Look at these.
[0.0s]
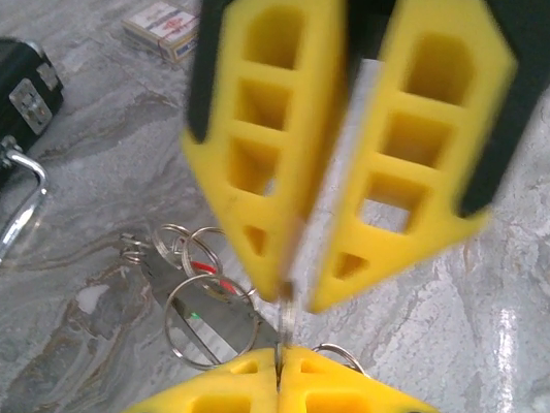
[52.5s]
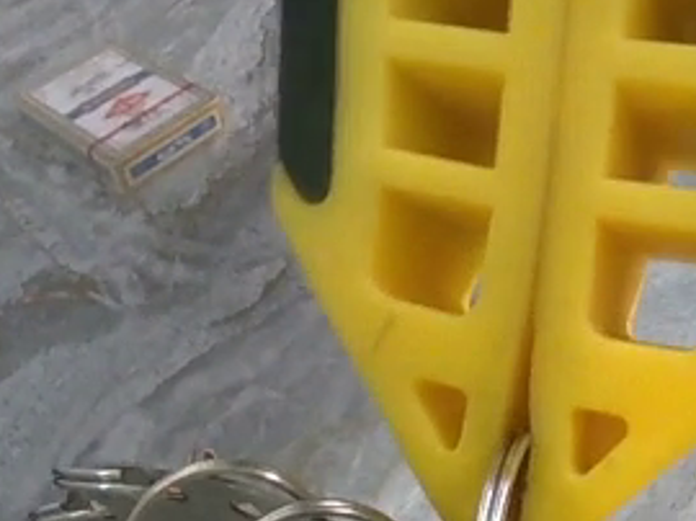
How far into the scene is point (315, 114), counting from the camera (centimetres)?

That's 9.0 centimeters.

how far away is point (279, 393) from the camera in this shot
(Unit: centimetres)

The camera is 35.4 centimeters from point (279, 393).

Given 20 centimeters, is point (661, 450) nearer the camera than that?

yes

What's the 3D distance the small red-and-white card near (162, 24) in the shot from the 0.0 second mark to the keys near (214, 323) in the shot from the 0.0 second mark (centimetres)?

32.6 centimeters or so.

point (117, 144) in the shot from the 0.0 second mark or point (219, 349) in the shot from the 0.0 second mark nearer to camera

Point (219, 349) in the shot from the 0.0 second mark is nearer the lens.

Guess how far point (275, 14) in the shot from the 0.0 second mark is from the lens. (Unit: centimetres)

Around 7.4 centimeters.

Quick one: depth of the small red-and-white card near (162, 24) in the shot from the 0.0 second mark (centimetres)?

About 42.4 centimeters from the camera.

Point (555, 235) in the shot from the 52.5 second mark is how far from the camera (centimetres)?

About 8.3 centimeters from the camera.

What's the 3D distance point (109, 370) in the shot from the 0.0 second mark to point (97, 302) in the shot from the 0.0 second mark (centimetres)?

Estimated: 4.8 centimeters.

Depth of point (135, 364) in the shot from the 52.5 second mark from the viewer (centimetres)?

37.4 centimeters from the camera.

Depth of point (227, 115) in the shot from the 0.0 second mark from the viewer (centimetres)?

It's 7.8 centimeters away.

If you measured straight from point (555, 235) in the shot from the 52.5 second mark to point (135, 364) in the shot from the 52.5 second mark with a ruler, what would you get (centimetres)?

Roughly 30.8 centimeters in a straight line.

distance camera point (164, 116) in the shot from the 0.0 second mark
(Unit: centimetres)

Its depth is about 36.6 centimeters.

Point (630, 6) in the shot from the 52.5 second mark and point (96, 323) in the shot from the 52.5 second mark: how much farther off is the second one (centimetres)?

31.5 centimeters more distance.

